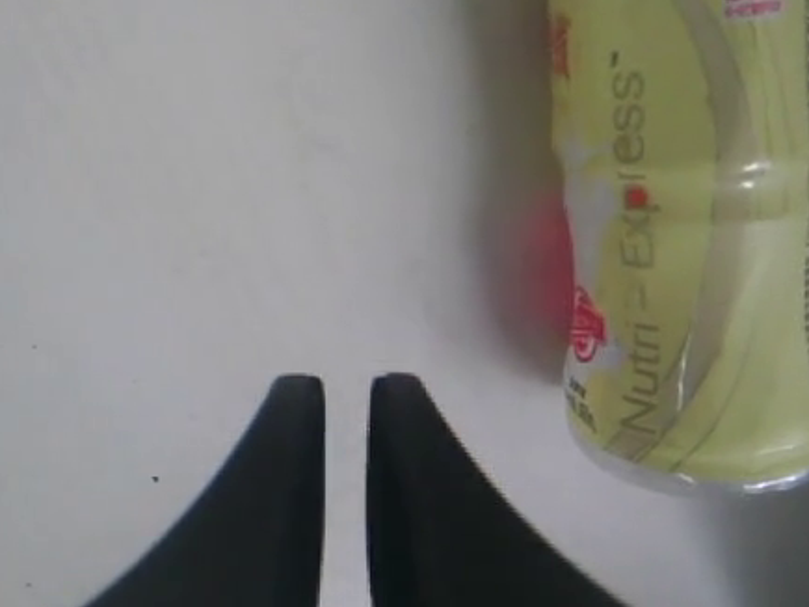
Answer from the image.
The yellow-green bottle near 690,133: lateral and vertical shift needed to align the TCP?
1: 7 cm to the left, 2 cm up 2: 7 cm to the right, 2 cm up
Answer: 2
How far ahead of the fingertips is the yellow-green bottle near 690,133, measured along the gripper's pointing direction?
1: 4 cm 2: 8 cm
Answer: 2
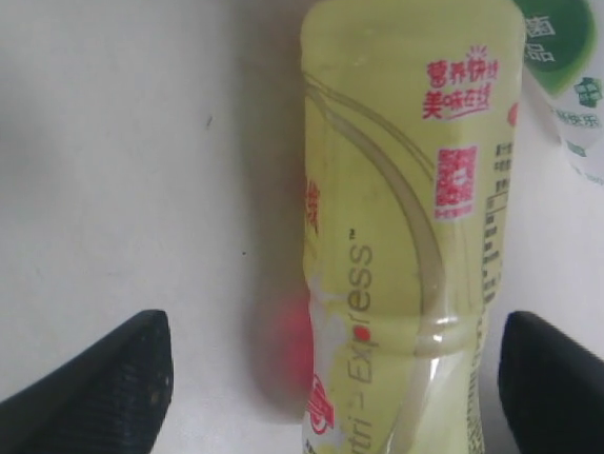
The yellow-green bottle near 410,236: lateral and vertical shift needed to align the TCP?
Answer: 2 cm to the right, 2 cm up
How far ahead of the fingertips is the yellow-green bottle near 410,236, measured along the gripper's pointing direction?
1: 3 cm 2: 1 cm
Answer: 1
